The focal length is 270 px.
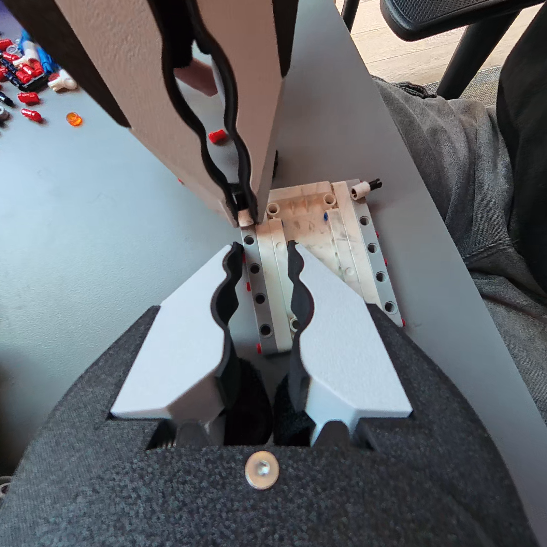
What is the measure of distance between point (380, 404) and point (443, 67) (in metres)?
1.514

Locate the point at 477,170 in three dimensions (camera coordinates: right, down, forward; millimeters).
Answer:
(229, -115, 317)

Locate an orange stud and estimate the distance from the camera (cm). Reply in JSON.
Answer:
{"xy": [74, 118], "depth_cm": 17.1}

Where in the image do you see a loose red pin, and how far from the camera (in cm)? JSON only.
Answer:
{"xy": [217, 135], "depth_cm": 16.9}

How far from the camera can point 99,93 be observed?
0.094 m

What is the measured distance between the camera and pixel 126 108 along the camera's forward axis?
0.322 ft

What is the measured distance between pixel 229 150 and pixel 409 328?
14.6 cm

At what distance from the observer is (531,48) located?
0.247 metres

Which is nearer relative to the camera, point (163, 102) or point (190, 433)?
point (190, 433)

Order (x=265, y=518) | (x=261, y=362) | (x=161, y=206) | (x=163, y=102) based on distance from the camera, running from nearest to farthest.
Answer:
(x=265, y=518) → (x=163, y=102) → (x=261, y=362) → (x=161, y=206)

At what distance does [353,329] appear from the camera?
86mm

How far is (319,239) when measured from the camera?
0.510ft

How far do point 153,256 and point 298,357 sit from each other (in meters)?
0.111

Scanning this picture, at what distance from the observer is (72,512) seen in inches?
1.69

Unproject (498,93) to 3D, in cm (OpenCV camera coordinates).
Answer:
(25.1, -20.1, 31.8)

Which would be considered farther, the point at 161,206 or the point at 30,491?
the point at 161,206

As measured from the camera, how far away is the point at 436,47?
116.6 cm

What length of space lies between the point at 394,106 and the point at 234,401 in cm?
34.4

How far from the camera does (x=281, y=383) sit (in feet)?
0.442
